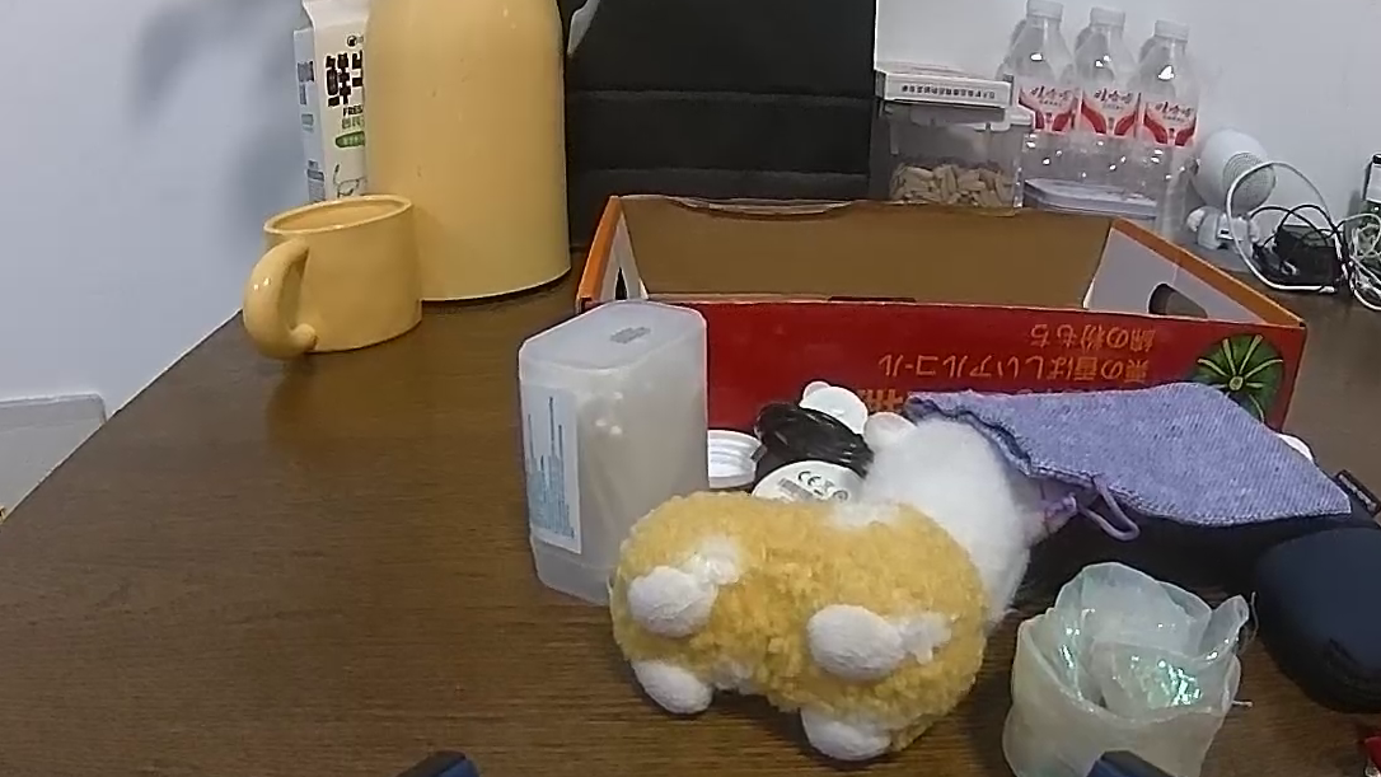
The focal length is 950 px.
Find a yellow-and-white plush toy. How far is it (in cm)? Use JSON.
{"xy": [805, 619], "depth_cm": 22.8}
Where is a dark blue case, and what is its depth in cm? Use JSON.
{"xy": [1365, 619], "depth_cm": 26.7}
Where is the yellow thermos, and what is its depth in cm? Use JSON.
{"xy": [468, 85], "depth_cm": 52.5}
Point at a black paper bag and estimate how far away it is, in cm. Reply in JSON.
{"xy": [722, 22], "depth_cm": 65.2}
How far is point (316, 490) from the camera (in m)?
0.368
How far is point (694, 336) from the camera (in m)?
0.303
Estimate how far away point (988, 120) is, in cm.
66.3
